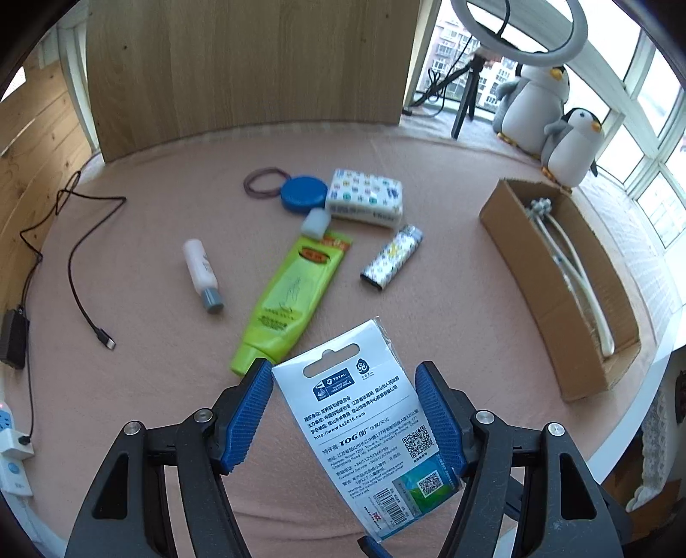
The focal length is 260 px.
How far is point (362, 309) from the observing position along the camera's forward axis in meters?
0.213

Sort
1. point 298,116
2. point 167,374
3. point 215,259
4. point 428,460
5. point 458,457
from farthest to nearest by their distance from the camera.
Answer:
1. point 298,116
2. point 215,259
3. point 167,374
4. point 428,460
5. point 458,457

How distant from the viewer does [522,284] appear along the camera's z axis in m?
0.241

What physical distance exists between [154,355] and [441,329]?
0.244 m

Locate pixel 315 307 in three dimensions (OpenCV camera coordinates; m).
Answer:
(-0.022, 0.012, 0.200)

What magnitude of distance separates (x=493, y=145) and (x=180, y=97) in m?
0.595

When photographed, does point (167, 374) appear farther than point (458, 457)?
Yes

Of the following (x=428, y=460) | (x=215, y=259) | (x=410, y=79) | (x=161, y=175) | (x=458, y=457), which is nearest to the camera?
(x=458, y=457)

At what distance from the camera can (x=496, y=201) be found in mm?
252

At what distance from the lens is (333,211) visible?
24.5 centimetres

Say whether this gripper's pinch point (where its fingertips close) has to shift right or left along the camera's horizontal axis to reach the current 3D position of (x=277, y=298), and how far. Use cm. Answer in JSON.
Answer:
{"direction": "left", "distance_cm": 5.0}

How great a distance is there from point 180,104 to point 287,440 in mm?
465

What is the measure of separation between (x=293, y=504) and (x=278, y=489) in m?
0.015

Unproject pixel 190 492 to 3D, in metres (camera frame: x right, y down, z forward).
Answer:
(-0.036, 0.047, 0.041)

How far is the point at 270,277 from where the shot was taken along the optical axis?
0.217 m

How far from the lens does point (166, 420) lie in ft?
0.485

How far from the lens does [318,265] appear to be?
216 mm

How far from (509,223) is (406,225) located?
12.0cm

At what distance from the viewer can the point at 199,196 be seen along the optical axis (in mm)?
254

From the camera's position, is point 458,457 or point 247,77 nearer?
point 458,457

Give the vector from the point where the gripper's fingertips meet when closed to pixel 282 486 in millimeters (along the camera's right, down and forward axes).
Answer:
(-42, 98, 10)

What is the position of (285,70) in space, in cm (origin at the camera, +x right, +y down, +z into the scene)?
(-8.8, -33.1, 28.2)

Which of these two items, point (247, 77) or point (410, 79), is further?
point (410, 79)

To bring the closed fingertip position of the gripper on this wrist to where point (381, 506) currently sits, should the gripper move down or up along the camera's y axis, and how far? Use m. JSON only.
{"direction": "down", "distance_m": 0.066}

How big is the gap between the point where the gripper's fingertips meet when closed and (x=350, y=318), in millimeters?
79

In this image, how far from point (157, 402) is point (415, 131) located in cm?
50.8

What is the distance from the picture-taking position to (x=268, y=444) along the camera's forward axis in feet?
0.508
